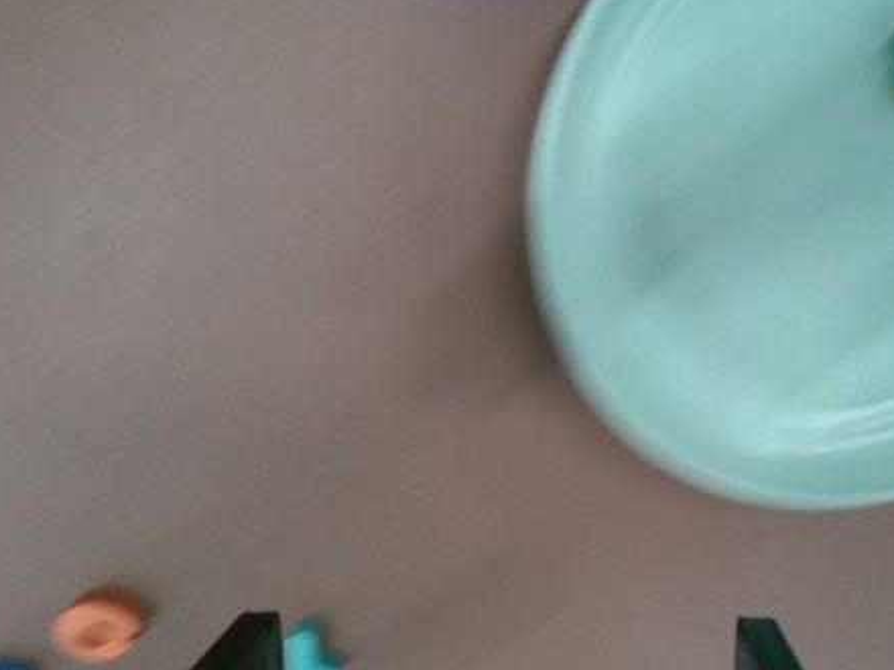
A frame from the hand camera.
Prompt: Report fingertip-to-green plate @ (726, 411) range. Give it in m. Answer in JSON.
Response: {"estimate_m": 0.123}

